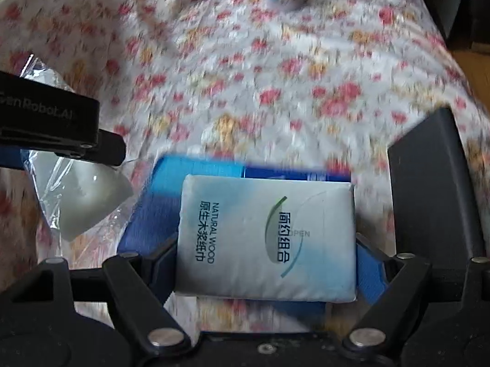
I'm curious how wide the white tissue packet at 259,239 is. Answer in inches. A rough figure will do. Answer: 2
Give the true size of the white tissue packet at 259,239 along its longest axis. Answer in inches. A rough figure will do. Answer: 3
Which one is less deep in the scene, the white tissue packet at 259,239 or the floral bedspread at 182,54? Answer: white tissue packet
